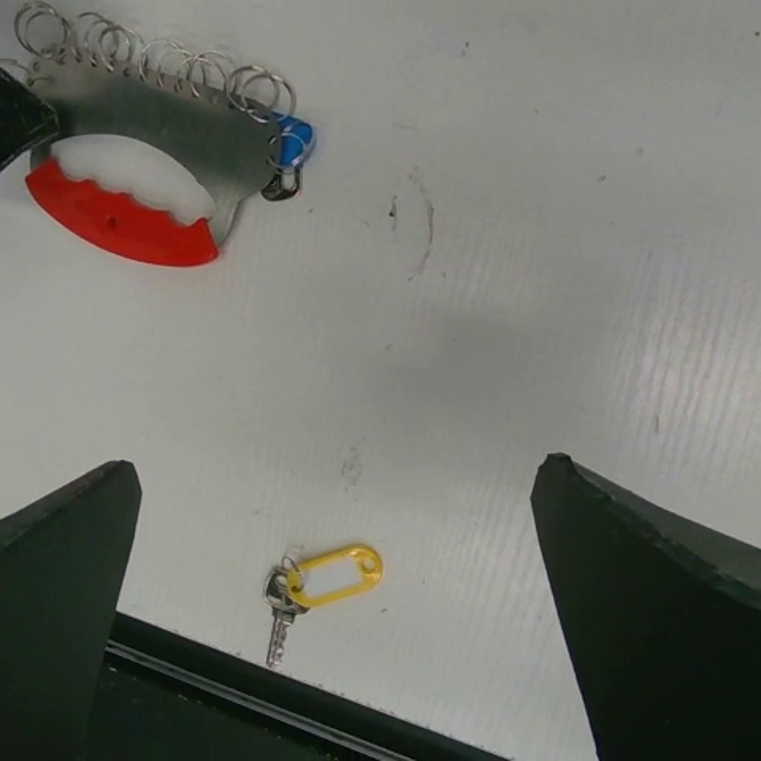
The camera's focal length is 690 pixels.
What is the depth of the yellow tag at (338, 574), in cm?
34.9
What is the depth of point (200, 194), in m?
0.325
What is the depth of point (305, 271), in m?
0.314
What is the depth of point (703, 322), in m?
0.267
